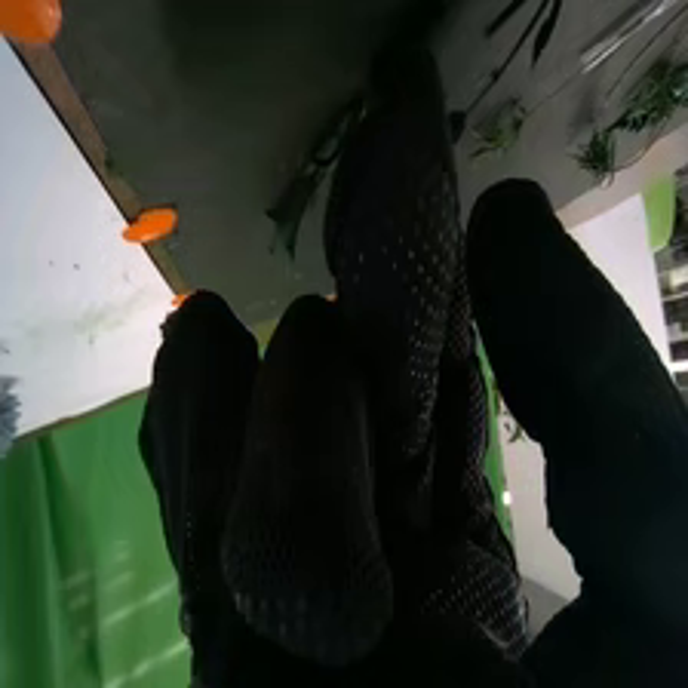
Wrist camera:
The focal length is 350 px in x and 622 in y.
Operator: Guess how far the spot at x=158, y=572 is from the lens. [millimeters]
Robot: 1179
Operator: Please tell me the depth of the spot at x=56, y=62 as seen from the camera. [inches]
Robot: 3.0
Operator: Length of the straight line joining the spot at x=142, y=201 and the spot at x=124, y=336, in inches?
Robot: 5.2
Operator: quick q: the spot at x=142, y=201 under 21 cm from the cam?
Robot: yes
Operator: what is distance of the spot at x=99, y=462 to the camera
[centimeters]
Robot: 116.0
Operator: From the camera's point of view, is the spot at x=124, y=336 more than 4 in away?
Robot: yes
